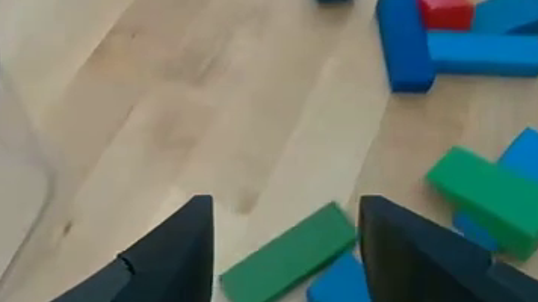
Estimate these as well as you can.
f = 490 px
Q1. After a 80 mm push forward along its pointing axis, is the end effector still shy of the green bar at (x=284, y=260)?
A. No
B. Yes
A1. B. Yes

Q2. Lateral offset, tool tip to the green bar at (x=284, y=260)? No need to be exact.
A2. right 13 mm

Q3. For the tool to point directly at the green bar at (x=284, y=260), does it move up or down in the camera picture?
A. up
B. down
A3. B. down

